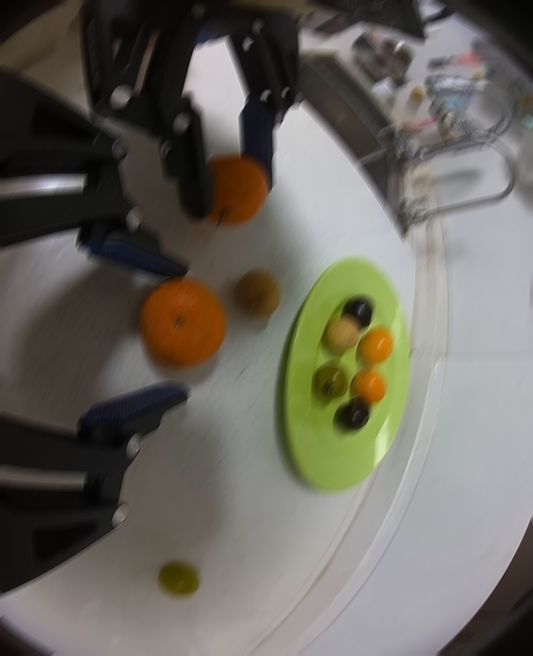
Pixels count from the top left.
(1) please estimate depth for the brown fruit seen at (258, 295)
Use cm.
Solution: 14.0
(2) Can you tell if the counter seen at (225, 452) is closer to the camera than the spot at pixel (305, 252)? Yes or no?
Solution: Yes
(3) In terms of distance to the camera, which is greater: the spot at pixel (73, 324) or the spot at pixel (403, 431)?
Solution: spot at pixel (403, 431)
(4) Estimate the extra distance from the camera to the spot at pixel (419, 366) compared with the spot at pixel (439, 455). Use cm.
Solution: 7.9
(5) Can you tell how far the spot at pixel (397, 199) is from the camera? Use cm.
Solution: 39.9
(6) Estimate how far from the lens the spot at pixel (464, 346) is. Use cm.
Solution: 26.6
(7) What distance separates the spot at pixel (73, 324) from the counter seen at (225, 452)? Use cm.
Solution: 11.5
